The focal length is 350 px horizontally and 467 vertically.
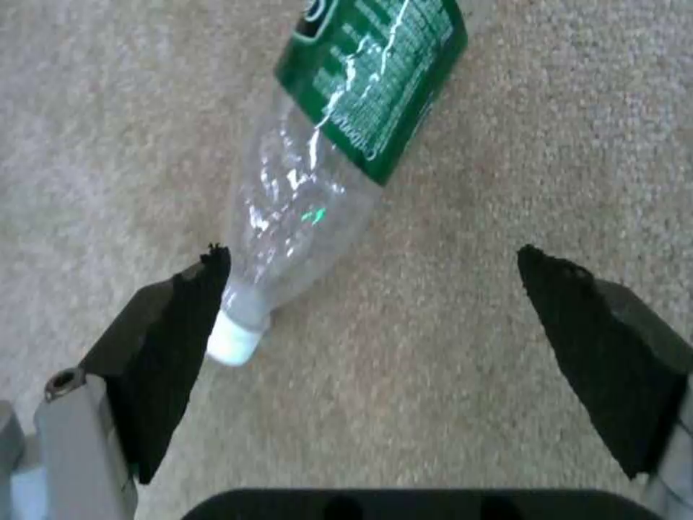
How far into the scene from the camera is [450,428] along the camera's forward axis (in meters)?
0.170

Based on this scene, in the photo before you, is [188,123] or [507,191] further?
[188,123]

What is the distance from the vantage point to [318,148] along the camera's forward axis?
0.455ft

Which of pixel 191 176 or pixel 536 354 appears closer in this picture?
pixel 536 354

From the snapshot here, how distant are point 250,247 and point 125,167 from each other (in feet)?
0.334

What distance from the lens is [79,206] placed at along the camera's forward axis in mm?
209

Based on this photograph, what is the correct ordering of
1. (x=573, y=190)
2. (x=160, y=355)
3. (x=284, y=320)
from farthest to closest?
(x=284, y=320)
(x=573, y=190)
(x=160, y=355)

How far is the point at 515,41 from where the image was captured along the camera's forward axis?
0.156 meters

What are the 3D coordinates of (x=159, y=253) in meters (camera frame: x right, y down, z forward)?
(-0.106, -0.003, 0.200)

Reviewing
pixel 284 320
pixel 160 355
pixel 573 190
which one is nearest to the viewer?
pixel 160 355

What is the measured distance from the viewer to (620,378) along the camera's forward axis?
0.082m

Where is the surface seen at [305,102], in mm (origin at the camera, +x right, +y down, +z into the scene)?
(-15, -45, 133)

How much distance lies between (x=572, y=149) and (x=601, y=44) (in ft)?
0.113

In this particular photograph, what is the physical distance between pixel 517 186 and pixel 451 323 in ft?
0.182

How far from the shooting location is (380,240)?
172 millimetres

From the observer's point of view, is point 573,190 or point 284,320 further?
point 284,320

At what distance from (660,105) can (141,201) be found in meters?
0.254

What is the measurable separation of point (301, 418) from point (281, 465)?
0.077 ft

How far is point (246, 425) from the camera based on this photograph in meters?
0.191

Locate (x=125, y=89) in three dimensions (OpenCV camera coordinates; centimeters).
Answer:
(-12.5, -7.2, 19.9)

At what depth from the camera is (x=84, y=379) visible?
6.8 cm

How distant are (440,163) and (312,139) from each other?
63 mm

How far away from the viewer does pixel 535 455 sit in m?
0.163
